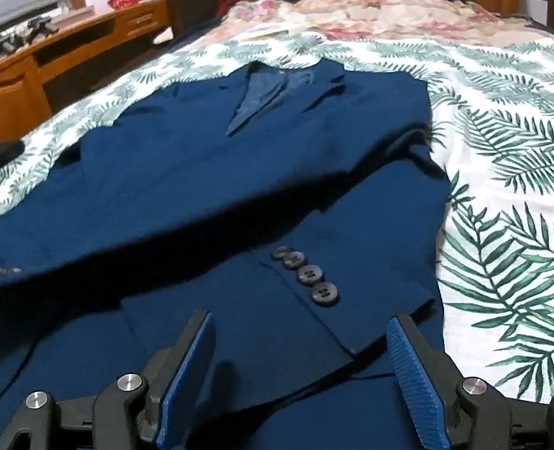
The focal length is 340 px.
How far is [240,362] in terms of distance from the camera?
0.141 meters

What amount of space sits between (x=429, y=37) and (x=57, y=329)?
3.191 feet

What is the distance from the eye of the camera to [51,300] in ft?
0.618

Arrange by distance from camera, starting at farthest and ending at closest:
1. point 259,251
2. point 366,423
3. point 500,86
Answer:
1. point 500,86
2. point 259,251
3. point 366,423

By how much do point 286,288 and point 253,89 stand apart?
1.320 ft

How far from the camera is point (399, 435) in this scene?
104 mm

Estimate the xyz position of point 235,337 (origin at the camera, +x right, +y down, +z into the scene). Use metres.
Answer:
(-0.020, 0.054, 0.155)

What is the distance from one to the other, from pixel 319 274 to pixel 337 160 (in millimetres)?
111

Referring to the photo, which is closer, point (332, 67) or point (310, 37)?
point (332, 67)

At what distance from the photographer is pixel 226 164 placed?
0.297 metres

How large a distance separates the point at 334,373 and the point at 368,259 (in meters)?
0.072

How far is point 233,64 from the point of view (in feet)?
2.247

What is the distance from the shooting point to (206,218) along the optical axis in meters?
0.218

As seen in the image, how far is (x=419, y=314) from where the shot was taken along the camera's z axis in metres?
0.150

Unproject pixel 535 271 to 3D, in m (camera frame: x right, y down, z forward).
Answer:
(0.166, 0.030, 0.171)

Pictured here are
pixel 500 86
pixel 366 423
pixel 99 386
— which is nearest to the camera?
pixel 366 423

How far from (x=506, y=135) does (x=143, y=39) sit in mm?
1884

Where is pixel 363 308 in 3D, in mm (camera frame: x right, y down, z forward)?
(41, 40, 155)

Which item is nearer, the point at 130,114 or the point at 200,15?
the point at 130,114

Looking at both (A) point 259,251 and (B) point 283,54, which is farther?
(B) point 283,54

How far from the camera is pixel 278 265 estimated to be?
190mm

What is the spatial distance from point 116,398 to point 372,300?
0.125 metres

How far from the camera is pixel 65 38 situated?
1.142 metres
